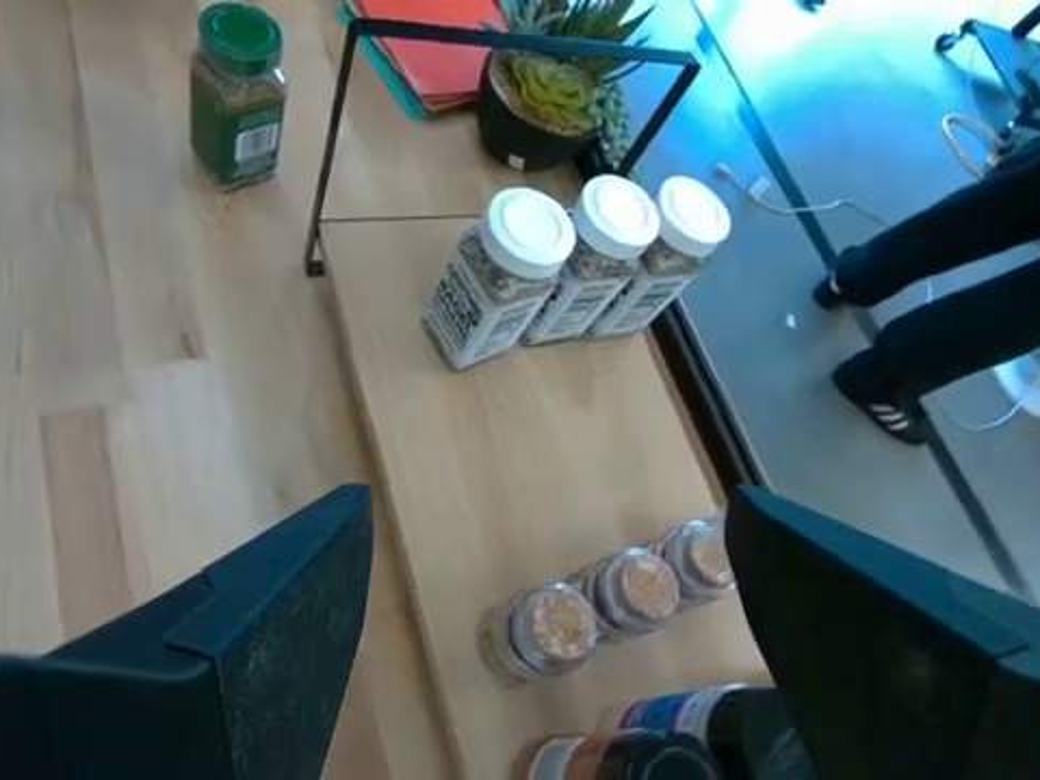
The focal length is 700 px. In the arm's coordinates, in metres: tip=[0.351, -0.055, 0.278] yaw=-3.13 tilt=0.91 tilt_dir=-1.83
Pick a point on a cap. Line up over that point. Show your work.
Cap: at (525, 226)
Where the gripper would land: (318, 691)
Offset right in the picture ≈ 0.054 m
Offset up in the picture ≈ 0.190 m
Picture right, in the arm's axes = (cos(yaw), sin(yaw)) = (cos(-3.13), sin(-3.13)) = (-1.000, -0.012)
Picture up, in the arm's axes = (-sin(yaw), cos(yaw)) = (0.012, -1.000)
Move = offset right · picture right + offset up · picture up = 0.054 · (-1.000, -0.012) + 0.190 · (0.012, -1.000) = (-0.052, -0.191) m
Target = tip + move = (0.351, -0.055) + (-0.052, -0.191) = (0.299, -0.246) m
Length of the move = √((-0.052)² + (-0.191)²) = 0.198 m
Lined up before moving (within 0.02 m)? 0.198 ≥ 0.02, so no
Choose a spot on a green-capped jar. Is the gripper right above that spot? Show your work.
Green-capped jar: at (237, 63)
Where the gripper would land: (318, 691)
Offset right in the picture ≈ -0.093 m
Offset up in the picture ≈ 0.304 m
Picture right, in the arm's axes = (cos(yaw), sin(yaw)) = (cos(-3.13), sin(-3.13)) = (-1.000, -0.012)
Picture up, in the arm's axes = (-sin(yaw), cos(yaw)) = (0.012, -1.000)
Move = offset right · picture right + offset up · picture up = -0.093 · (-1.000, -0.012) + 0.304 · (0.012, -1.000) = (0.097, -0.303) m
Target = tip + move = (0.351, -0.055) + (0.097, -0.303) = (0.448, -0.358) m
Length of the move = √(0.097² + (-0.303)²) = 0.318 m
Lined up (within 0.02 m)? 0.318 ≥ 0.02, so no
